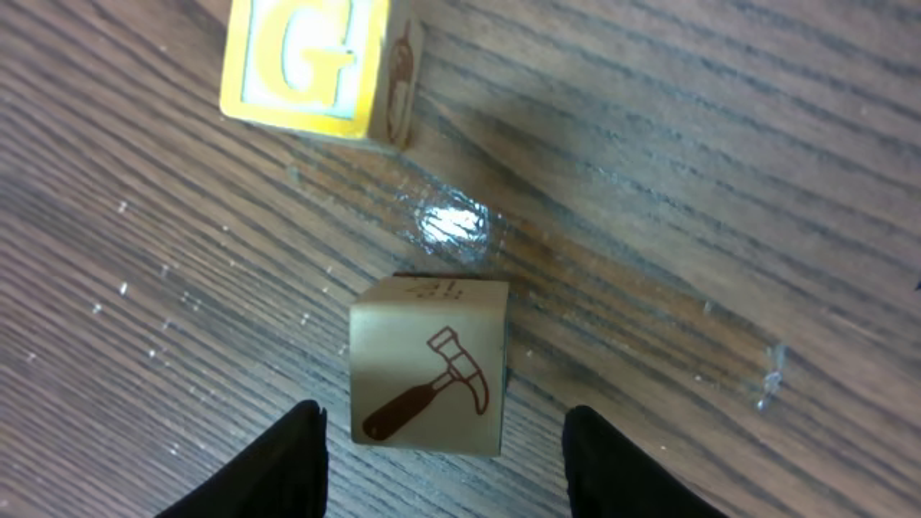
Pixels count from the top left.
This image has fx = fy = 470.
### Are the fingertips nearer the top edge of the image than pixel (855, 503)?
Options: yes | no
yes

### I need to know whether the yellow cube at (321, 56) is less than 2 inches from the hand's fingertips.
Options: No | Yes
No

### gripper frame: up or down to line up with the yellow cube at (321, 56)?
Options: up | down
up

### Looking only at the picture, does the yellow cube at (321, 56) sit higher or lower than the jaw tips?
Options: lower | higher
higher

